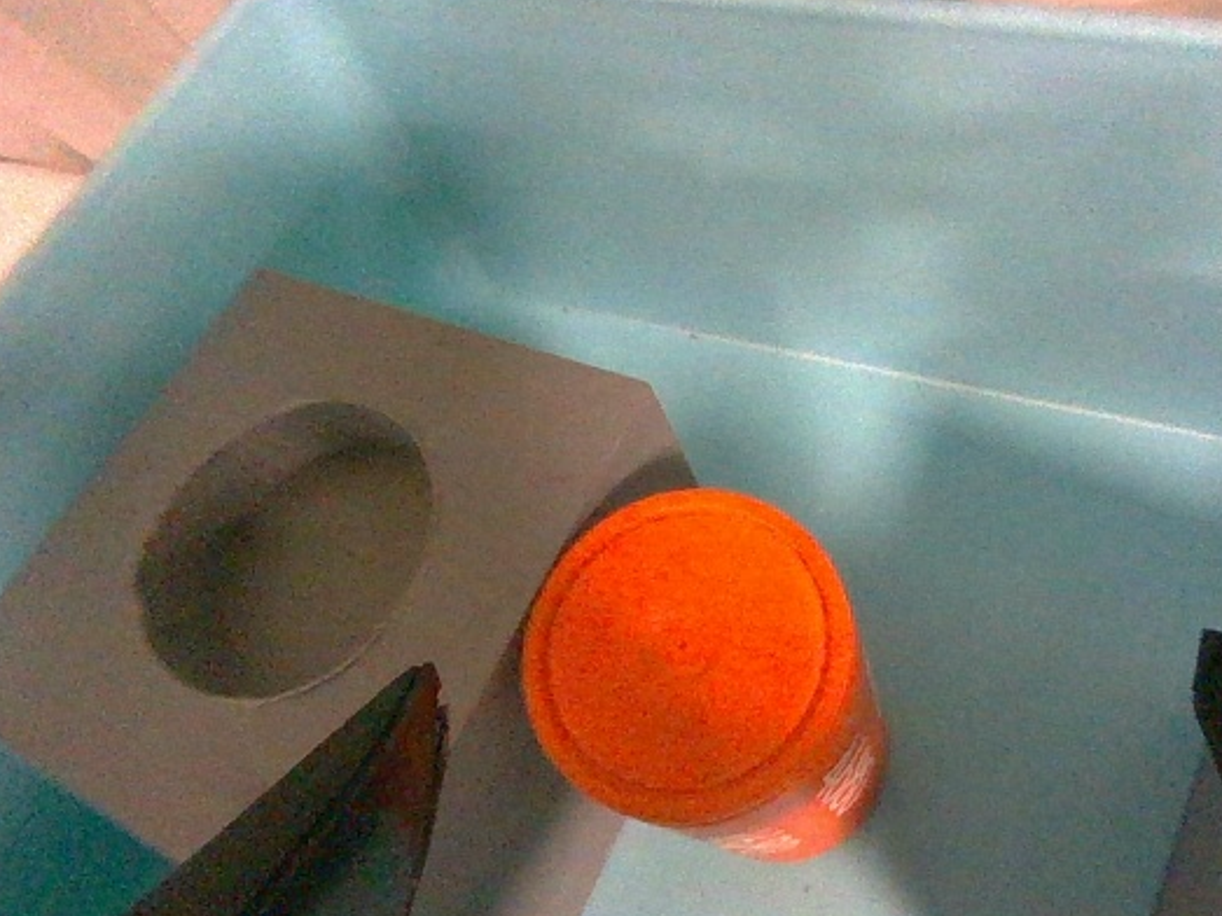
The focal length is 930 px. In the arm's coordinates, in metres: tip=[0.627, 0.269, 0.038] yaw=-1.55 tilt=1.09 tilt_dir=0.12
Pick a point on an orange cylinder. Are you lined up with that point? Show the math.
Orange cylinder: pixel (699, 678)
Where the gripper would land if it went straight down: (795, 733)
Gap right in the picture: about -0.012 m
Gap up in the picture: about 0.007 m
Picture right, in the arm's axes = (cos(yaw), sin(yaw)) = (cos(-1.55), sin(-1.55)) = (0.021, -1.000)
Picture up, in the arm's axes = (-sin(yaw), cos(yaw)) = (1.000, 0.021)
Move = gap right * picture right + gap up * picture up = -0.012 * (0.021, -1.000) + 0.007 * (1.000, 0.021) = (0.007, 0.012) m
Target = tip + move = (0.627, 0.269) + (0.007, 0.012) = (0.634, 0.281) m
Distance to move = sqrt(0.007^2 + 0.012^2) = 0.014 m
Lined up (within 0.02 m)? 0.014 < 0.02, so yes
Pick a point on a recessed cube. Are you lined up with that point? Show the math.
Recessed cube: pixel (283, 573)
Where the gripper would land if it went straight down: (795, 733)
Gap right in the picture: about -0.085 m
Gap up in the picture: about 0.033 m
Picture right, in the arm's axes = (cos(yaw), sin(yaw)) = (cos(-1.55), sin(-1.55)) = (0.021, -1.000)
Picture up, in the arm's axes = (-sin(yaw), cos(yaw)) = (1.000, 0.021)
Move = gap right * picture right + gap up * picture up = -0.085 * (0.021, -1.000) + 0.033 * (1.000, 0.021) = (0.031, 0.086) m
Target = tip + move = (0.627, 0.269) + (0.031, 0.086) = (0.658, 0.355) m
Distance to move = sqrt(0.031^2 + 0.086^2) = 0.091 m
Lined up (within 0.02 m)? 0.091 >= 0.02, so no
